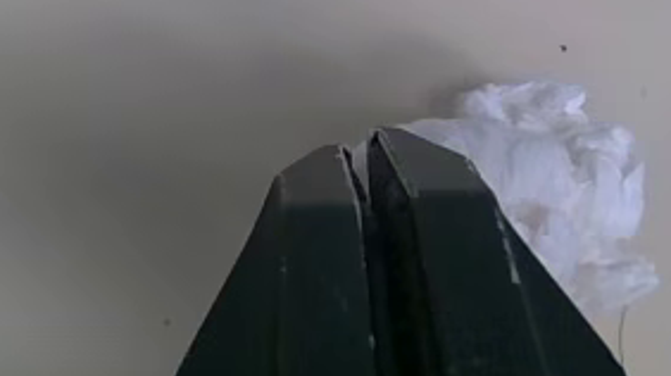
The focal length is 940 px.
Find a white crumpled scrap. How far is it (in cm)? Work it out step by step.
Position in the image: (560, 189)
Opposite edges: (476, 86), (661, 278)
Size in pixels = √((661 − 476)² + (278 − 86)²) = 267 px
Actual size ≈ 3.4 cm
Depth = focal length × actual size ÷ size in pixels = 940 × 3.4 ÷ 267 = 12.0 cm
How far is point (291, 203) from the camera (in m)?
0.08
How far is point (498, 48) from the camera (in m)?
0.14
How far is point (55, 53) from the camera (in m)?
0.12
